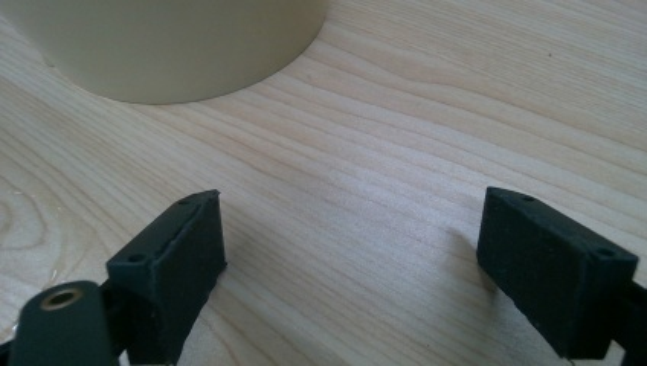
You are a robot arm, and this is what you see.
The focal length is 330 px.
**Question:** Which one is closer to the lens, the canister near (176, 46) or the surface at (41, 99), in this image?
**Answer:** canister near (176, 46)

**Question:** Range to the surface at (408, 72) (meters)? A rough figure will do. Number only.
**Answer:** 0.14

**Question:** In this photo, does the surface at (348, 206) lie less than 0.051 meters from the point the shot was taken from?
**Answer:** No

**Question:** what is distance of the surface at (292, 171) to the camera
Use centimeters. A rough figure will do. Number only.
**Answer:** 12

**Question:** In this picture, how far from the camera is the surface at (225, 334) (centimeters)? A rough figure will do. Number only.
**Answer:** 9

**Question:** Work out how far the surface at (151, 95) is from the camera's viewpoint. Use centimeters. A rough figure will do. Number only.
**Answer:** 13

